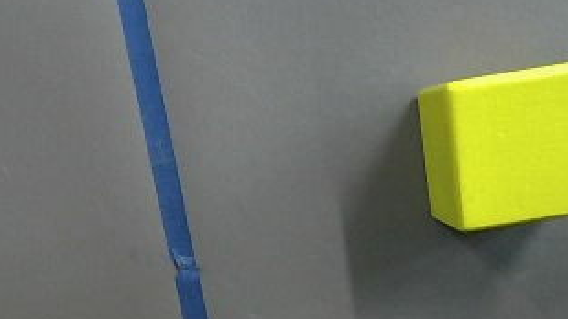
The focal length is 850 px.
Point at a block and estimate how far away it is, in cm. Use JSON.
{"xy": [515, 142], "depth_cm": 27.5}
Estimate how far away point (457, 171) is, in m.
0.278
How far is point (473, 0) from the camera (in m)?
0.315
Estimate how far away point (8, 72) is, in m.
0.325
